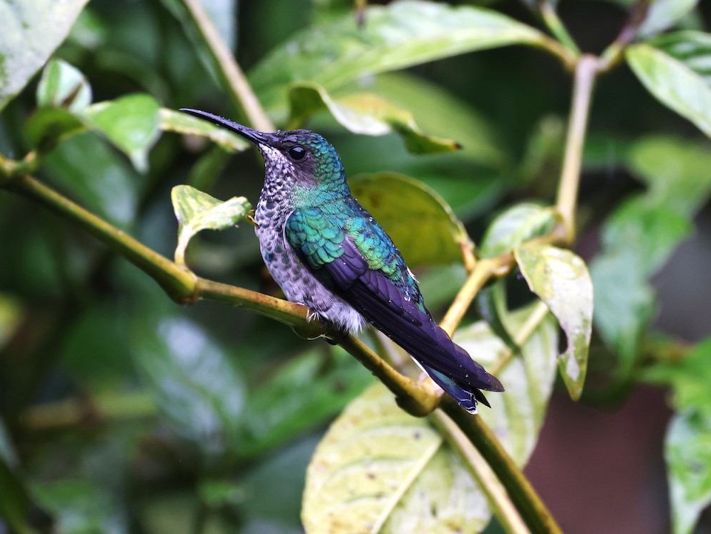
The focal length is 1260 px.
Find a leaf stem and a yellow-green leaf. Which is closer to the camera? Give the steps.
Leaf stem: at (576, 143), depth ≈ 30.6 cm
Yellow-green leaf: at (366, 116), depth ≈ 27.6 cm
Compare the depths: 27.6 < 30.6
Closer to the camera: yellow-green leaf
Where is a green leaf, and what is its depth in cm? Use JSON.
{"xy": [383, 43], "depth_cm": 32.0}
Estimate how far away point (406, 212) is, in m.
0.278
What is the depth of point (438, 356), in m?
0.210
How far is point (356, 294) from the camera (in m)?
0.228
